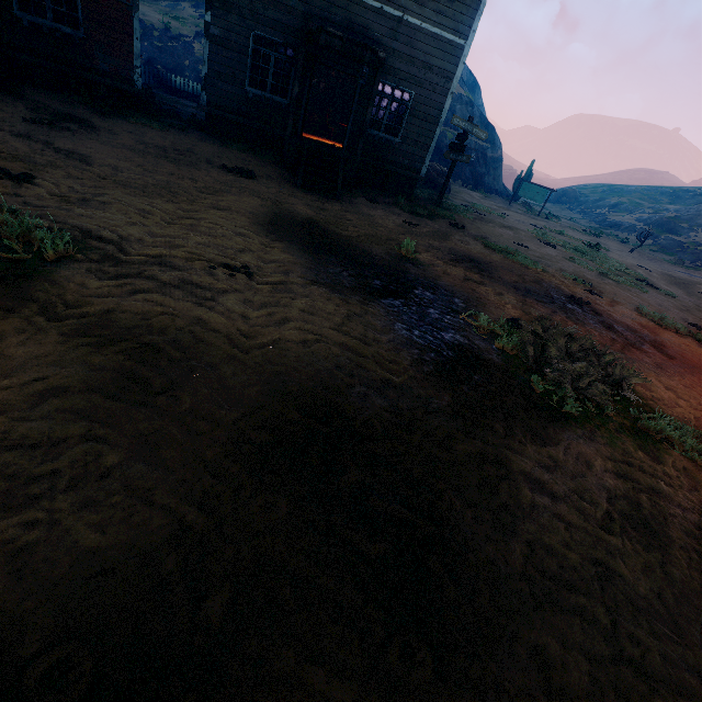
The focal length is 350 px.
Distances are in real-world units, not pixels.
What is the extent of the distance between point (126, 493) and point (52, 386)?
3.14 ft

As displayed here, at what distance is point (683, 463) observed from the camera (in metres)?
3.69

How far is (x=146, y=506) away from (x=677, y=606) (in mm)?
3312

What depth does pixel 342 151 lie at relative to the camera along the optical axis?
497 inches

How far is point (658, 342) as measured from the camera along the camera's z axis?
7.41 metres

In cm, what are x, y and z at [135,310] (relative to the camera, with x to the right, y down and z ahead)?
(-187, -35, 304)

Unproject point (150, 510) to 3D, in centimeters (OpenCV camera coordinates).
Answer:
(-104, 83, 183)

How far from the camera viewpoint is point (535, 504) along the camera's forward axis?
2605mm

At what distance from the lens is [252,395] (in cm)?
265

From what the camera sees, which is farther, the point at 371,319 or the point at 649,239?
the point at 649,239

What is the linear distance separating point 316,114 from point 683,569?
20473mm

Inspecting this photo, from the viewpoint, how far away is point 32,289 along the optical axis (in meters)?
2.89

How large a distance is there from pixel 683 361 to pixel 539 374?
484 centimetres

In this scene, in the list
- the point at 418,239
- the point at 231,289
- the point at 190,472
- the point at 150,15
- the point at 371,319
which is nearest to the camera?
the point at 190,472

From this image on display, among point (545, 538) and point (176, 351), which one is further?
point (176, 351)

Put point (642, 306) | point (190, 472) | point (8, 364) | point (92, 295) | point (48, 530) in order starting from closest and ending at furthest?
point (48, 530) → point (190, 472) → point (8, 364) → point (92, 295) → point (642, 306)

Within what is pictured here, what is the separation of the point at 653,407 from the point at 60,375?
638cm

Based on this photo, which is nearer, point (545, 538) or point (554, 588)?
point (554, 588)

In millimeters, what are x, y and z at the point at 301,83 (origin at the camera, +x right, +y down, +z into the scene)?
(-1634, -8745, 11492)

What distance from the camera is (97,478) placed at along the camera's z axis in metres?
1.88

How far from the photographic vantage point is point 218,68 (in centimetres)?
1105

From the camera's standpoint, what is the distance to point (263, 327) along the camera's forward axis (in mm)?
3432

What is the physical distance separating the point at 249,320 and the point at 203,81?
11.9 meters
